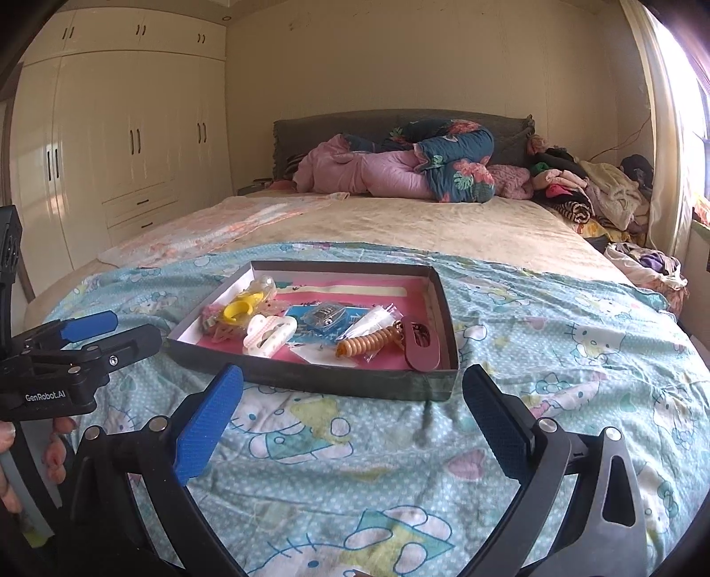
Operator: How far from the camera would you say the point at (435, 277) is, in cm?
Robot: Somewhere near 37.5 cm.
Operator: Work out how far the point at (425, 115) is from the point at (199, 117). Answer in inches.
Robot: Approximately 84.7 in.
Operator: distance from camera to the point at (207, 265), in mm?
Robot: About 524 mm from the camera.
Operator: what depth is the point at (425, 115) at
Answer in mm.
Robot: About 1739 mm.
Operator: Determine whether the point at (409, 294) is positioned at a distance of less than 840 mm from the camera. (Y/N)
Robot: Y.
